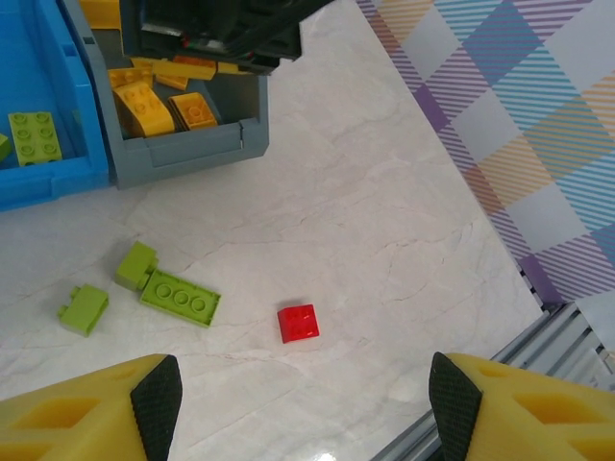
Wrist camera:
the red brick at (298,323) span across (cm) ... 4
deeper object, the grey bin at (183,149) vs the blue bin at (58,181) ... grey bin
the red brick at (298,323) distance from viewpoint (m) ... 0.36
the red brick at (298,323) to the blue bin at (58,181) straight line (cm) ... 23
